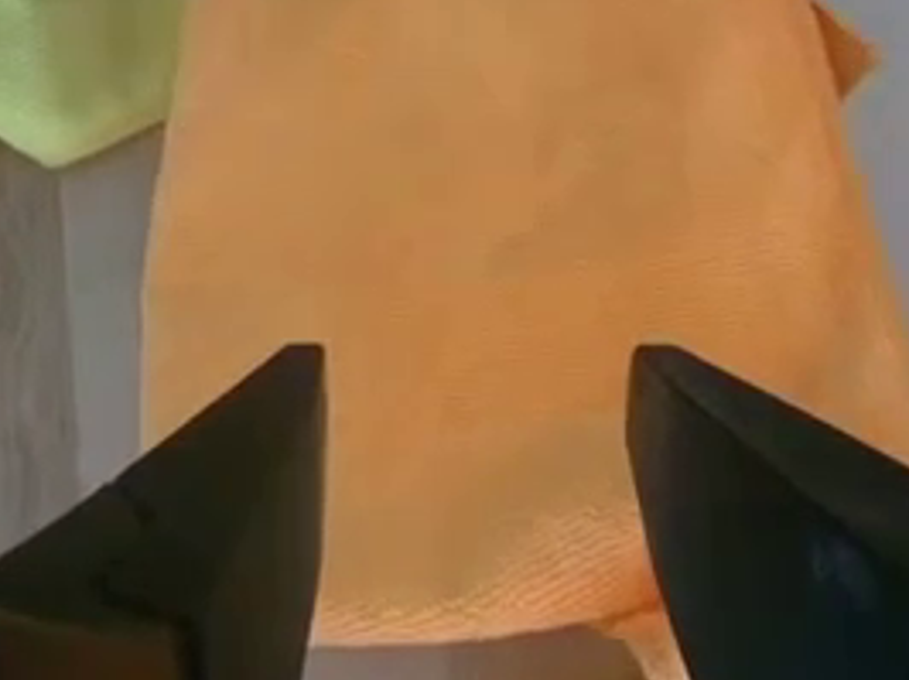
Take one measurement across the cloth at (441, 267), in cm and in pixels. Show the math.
Real size: about 18.5 cm
Endpoints: (145, 319), (859, 194)
Size in the image = sqrt((859 - 145)^2 + (319 - 194)^2) = 725 px
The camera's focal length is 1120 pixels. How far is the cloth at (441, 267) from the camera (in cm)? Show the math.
Distance from the camera = focal length * real size / size in the image = 1120 * 18.5 / 725 = 28.6 cm
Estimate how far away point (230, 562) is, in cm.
6.5
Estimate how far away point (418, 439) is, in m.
0.27
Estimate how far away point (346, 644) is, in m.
0.25
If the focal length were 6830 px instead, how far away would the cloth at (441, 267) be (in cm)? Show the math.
Distance from the camera = focal length * real size / size in the image = 6830 * 18.5 / 725 = 174.3 cm
